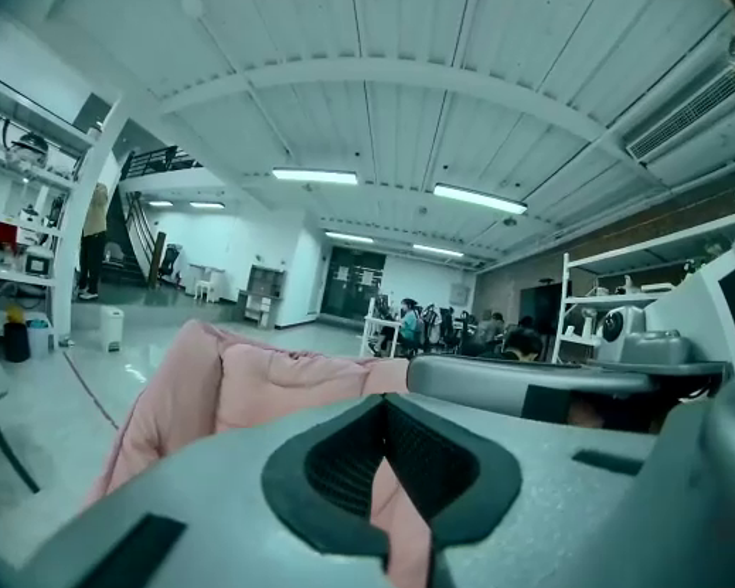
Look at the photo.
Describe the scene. This is a wide-angle view of a large indoor workspace with a white ribbed ceiling and long strip lights. Pink fabric and grey equipment fill the foreground, with white shelves on both sides. Farther back, people sit in a work area, and a staircase rises on the left.
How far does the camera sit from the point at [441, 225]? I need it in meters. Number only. 4.28
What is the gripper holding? The gripper doesn't appear to be holding anything.
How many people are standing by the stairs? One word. One
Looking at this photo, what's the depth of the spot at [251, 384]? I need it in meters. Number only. 0.46
